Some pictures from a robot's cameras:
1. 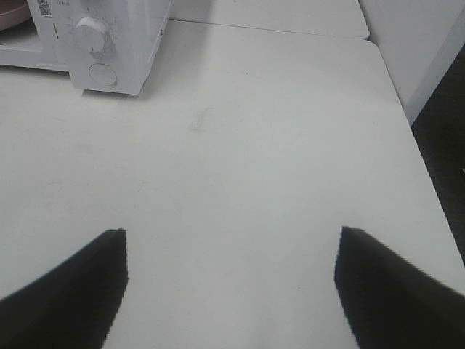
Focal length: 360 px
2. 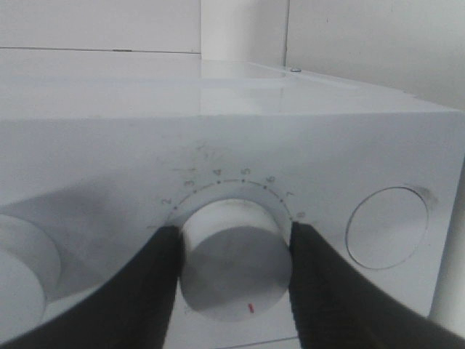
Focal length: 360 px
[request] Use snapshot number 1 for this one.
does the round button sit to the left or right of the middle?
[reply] left
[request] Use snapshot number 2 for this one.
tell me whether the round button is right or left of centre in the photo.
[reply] right
